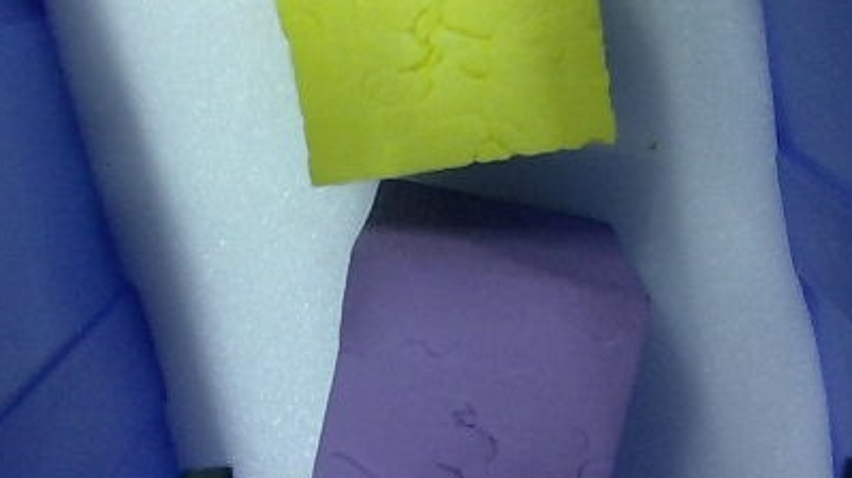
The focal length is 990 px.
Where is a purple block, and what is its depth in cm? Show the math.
Location: (479, 397)
Endpoints: (340, 350), (629, 404)
Apparent size = sqrt((629 - 340)^2 + (404 - 350)^2) = 294 px
Actual size ≈ 5.9 cm
Depth = focal length * actual size / apparent size = 990 * 5.9 / 294 = 19.9 cm
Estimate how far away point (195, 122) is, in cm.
24.8
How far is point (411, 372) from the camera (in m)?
0.196
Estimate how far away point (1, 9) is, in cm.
22.4
